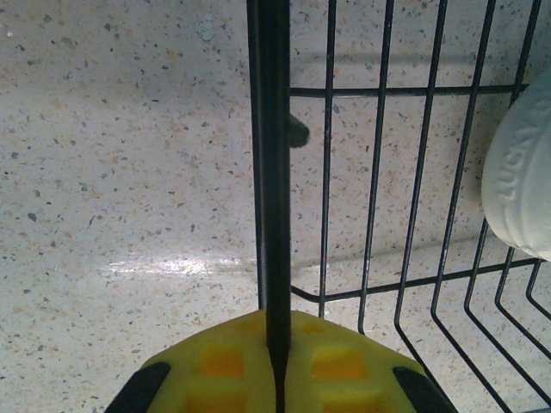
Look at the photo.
**Ranking the spot at <156, 27> and the spot at <349, 95> by distance from the camera, which comes out farther?**
the spot at <349, 95>

**How far is the spot at <98, 109> from where the picture was taken?**
147 mm

**Give the depth of the spot at <42, 243> relative to the camera.**
159 mm

**Need depth of the spot at <345, 245> from the camera.**
203 mm

**distance camera the spot at <249, 218>**
182 mm

**Report the point-to-point distance between the spot at <156, 27> and the spot at <249, 218>.**
99 mm

